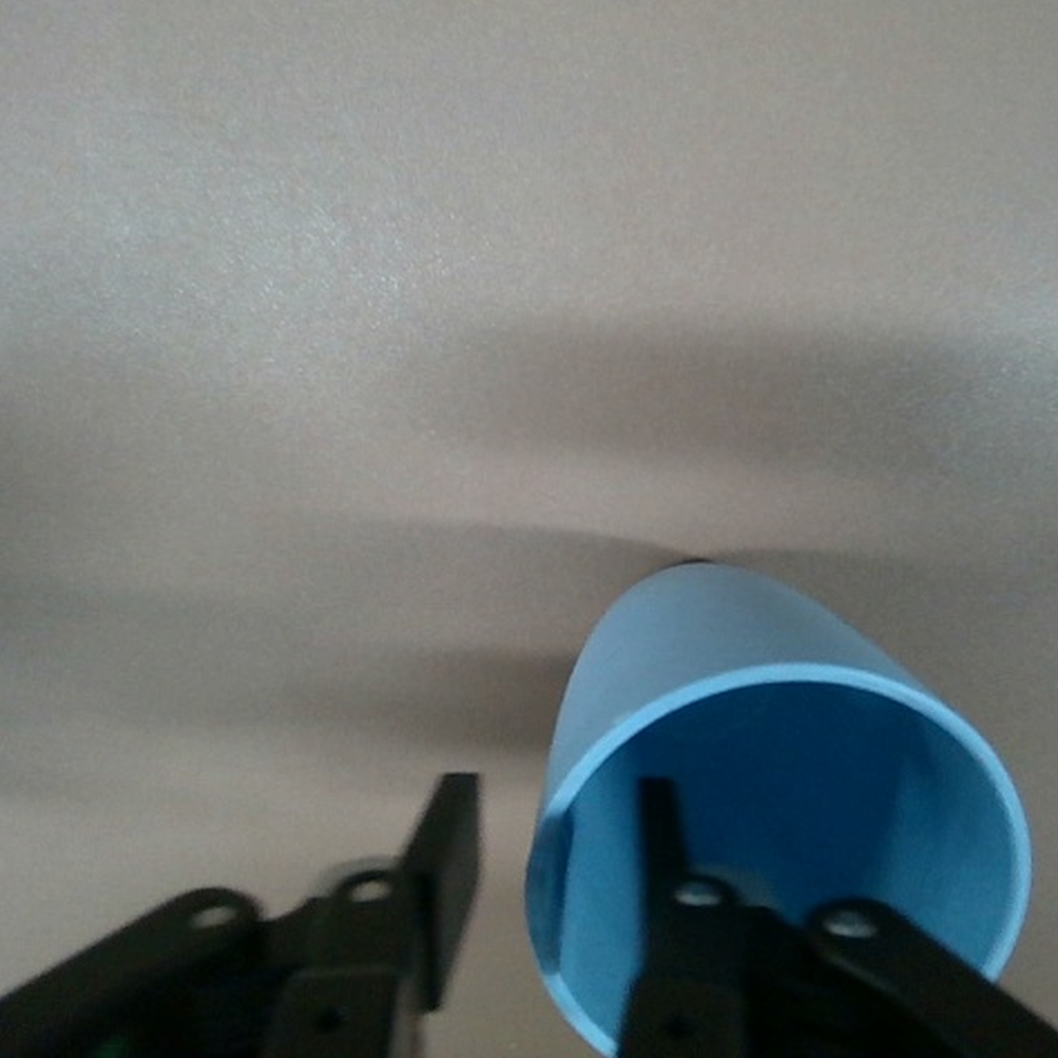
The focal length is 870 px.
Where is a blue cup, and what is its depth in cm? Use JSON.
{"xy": [822, 768], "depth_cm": 20.7}
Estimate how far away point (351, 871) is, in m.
0.245
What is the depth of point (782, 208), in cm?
21.0
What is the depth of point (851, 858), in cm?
18.2
